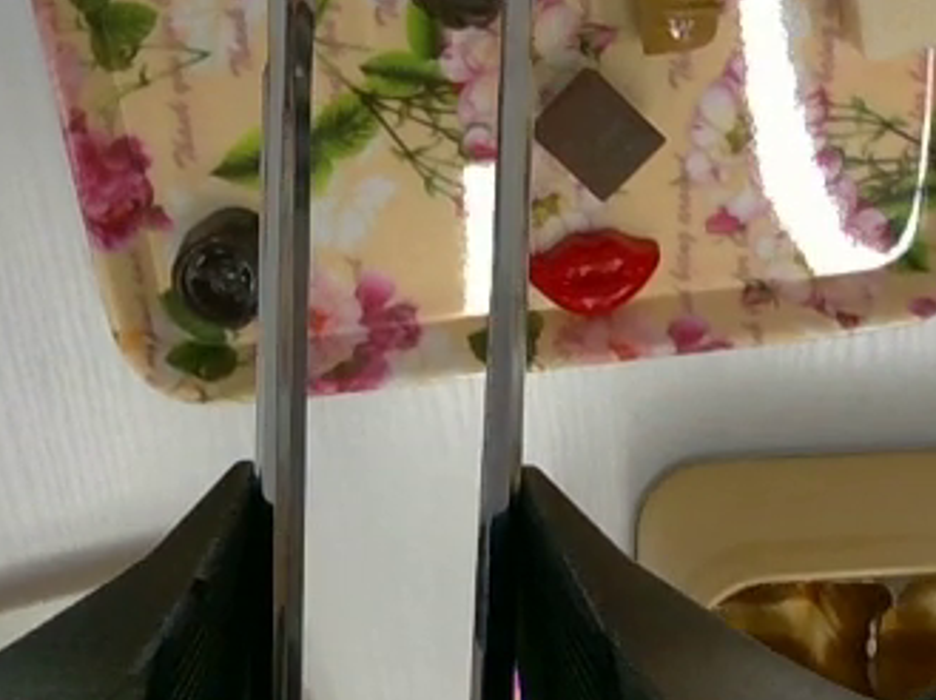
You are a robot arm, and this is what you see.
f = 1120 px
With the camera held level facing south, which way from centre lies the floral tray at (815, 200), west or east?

West

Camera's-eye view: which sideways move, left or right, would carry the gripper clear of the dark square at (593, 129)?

Left

